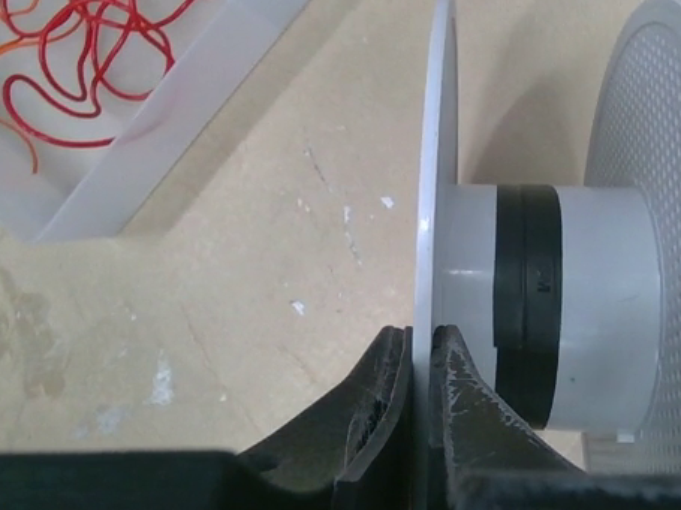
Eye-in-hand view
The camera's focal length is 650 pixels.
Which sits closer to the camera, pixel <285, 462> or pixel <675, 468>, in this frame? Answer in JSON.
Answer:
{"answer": "pixel <285, 462>"}
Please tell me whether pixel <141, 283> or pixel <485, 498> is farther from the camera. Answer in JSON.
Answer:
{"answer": "pixel <141, 283>"}
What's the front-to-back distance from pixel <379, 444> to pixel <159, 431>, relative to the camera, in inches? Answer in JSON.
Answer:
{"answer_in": 11.3}
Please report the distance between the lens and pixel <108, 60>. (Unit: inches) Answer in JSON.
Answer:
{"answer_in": 13.5}
